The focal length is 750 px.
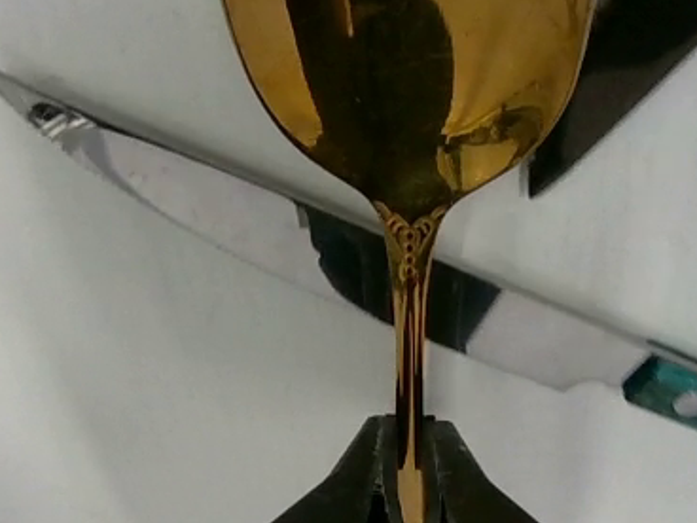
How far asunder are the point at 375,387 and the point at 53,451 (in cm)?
7.9

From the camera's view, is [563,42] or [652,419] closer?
[563,42]

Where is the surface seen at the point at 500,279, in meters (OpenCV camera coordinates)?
(0.028, 0.003, 0.134)

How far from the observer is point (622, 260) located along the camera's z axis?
129 millimetres

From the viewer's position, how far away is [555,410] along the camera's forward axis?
15.3 cm

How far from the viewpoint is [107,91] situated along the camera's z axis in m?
0.119

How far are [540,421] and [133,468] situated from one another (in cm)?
9.5

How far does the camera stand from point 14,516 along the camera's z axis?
0.191m

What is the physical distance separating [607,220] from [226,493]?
11.1 centimetres

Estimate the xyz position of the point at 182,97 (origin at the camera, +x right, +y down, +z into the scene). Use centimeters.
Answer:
(-2.5, -2.5, 11.9)

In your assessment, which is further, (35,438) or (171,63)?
(35,438)

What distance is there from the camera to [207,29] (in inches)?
4.42

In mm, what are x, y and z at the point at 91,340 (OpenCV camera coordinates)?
(-51, 16, 151)

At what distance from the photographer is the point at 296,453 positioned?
6.59 inches

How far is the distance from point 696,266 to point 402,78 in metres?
0.068

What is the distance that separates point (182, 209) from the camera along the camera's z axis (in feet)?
0.429

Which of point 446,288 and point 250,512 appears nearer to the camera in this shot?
point 446,288

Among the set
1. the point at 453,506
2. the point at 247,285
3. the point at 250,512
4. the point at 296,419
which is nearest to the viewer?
the point at 453,506

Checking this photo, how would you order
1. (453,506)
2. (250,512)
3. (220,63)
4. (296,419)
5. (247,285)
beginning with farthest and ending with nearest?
1. (250,512)
2. (296,419)
3. (247,285)
4. (220,63)
5. (453,506)

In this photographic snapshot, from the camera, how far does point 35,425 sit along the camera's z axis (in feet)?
0.554

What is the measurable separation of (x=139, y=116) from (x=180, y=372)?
56 mm

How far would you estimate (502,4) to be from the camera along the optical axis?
0.092 meters

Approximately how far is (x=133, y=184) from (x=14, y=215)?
0.077 ft
